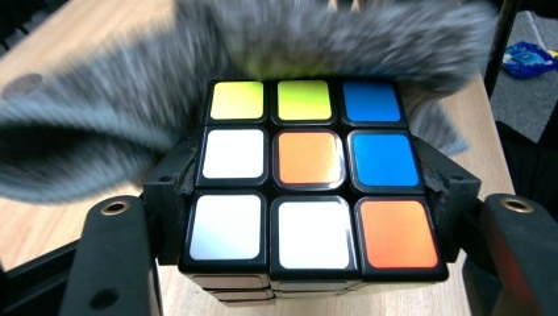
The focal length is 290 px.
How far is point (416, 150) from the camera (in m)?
0.083
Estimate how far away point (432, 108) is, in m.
0.117
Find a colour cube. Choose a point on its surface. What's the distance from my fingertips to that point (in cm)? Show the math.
Where the fingertips would meet: pixel (304, 163), depth ≈ 11.2 cm
Colour cube: pixel (308, 227), depth ≈ 7.2 cm
Ahead = object depth - fingertip depth = 7.2 - 11.2 = -4.0 cm
Right of the fingertips ≈ -0.2 cm
Down from the fingertips ≈ 1.5 cm
Total distance = √(ahead² + right² + down²) = √((-4.0)² + (-0.2)² + 1.5²) = 4.3 cm
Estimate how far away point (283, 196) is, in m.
0.077
